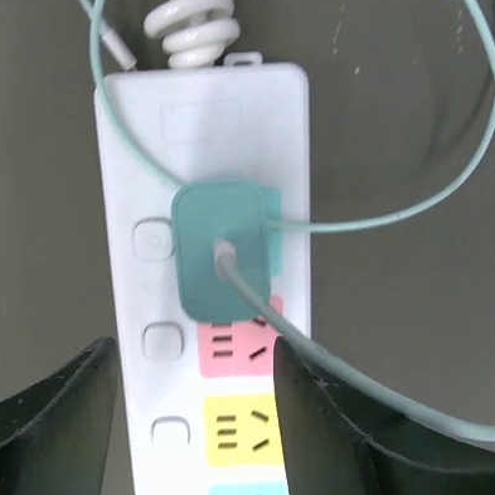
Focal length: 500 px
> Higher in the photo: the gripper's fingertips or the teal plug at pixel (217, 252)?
the teal plug at pixel (217, 252)
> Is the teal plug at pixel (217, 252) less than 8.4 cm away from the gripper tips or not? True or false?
true
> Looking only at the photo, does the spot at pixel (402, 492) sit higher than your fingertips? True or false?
false
